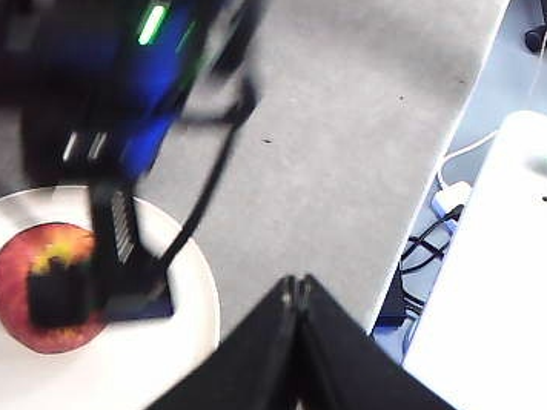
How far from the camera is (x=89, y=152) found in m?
0.292

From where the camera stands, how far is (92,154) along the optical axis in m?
0.292

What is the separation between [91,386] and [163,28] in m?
0.265

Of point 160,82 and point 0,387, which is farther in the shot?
point 0,387

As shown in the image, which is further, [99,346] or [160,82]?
[99,346]

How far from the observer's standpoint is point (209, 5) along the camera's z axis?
0.263 metres

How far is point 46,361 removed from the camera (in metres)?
0.448

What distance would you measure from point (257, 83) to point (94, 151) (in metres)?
0.299

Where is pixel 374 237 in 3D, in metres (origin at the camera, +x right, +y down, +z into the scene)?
(0.074, 0.024, 0.514)

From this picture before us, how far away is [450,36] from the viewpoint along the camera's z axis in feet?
2.034

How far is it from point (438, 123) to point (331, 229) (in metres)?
0.139

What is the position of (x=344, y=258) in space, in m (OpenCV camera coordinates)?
(0.052, 0.039, 0.504)

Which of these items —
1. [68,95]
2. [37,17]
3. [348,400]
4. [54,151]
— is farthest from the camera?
[54,151]

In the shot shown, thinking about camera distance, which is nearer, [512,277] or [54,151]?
[54,151]

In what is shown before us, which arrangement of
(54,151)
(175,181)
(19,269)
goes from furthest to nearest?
(175,181), (19,269), (54,151)

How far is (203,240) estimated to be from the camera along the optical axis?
1.644 feet

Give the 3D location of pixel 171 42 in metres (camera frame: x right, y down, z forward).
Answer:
(-0.039, -0.062, 0.265)

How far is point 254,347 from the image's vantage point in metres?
0.101

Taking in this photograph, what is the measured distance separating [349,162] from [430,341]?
0.490 feet

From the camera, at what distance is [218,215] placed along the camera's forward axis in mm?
511

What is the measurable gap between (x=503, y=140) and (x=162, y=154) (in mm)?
276

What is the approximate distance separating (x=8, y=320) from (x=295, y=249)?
193mm

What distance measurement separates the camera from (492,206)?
53.5 centimetres
